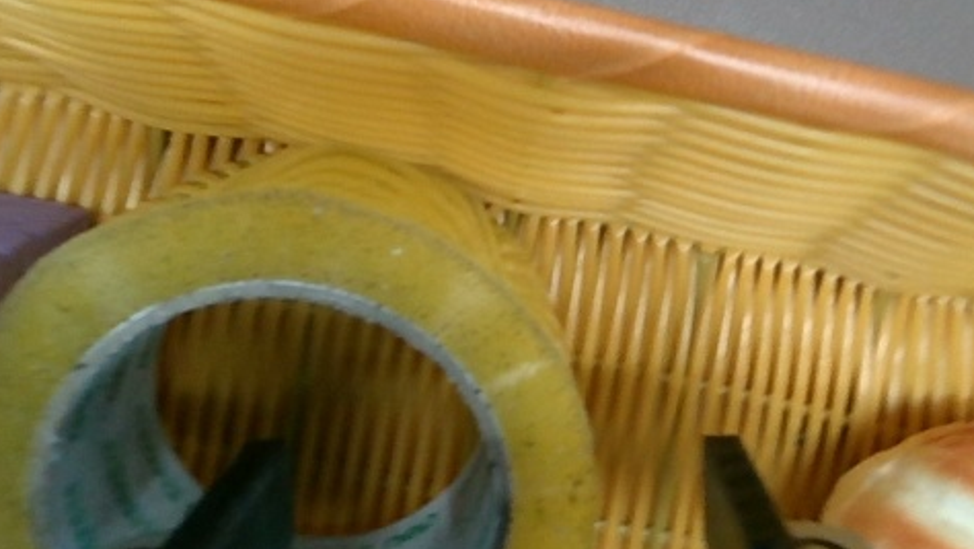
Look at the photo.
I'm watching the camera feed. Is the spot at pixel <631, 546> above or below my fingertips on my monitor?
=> Below
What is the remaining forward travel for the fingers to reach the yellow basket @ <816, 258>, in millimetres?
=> About 25 millimetres
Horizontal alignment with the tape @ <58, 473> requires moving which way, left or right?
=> Left
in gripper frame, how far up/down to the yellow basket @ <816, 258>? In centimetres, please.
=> Up by 4 centimetres
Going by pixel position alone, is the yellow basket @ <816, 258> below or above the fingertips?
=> Above
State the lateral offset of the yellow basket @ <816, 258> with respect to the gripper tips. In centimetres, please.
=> Right by 7 centimetres
